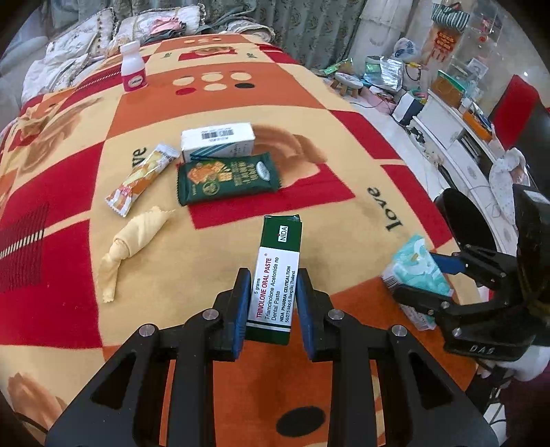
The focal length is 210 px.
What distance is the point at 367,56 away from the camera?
142.0cm

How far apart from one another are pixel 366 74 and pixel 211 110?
6.861 feet

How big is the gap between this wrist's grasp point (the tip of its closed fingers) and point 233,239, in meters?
0.053

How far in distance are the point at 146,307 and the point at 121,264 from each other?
1.71 inches

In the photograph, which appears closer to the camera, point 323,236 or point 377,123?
point 323,236

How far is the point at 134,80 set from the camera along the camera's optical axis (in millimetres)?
261

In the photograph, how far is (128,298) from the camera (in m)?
0.127

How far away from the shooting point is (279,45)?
58.40 inches

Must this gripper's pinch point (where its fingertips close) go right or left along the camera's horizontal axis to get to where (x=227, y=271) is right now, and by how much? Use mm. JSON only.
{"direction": "left", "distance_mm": 33}

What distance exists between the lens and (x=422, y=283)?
0.143 metres

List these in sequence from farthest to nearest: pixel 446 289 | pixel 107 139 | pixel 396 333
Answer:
1. pixel 107 139
2. pixel 446 289
3. pixel 396 333

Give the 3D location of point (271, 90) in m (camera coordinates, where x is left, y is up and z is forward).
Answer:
(0.002, 0.233, 0.316)

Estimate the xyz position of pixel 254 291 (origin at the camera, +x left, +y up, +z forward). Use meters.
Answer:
(0.010, -0.036, 0.109)

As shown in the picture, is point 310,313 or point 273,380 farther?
point 273,380

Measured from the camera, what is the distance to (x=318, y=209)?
0.644 ft

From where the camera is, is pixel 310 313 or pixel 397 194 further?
pixel 397 194

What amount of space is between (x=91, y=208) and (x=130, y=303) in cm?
11.1

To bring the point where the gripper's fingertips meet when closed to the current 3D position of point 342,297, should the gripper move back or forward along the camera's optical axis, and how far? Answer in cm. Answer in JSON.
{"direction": "forward", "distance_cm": 2.5}

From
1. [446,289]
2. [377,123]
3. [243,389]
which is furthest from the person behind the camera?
[377,123]

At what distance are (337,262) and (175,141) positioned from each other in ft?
0.706

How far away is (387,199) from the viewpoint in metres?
0.220

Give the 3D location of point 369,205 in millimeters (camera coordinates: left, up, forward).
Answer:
(-103, 20, 210)

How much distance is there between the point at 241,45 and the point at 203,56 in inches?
7.48

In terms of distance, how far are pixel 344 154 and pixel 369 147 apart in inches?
2.22

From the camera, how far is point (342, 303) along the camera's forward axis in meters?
0.153

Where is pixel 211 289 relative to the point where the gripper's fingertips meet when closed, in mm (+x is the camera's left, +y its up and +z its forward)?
(44, -12, 14)

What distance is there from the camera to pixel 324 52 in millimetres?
1666
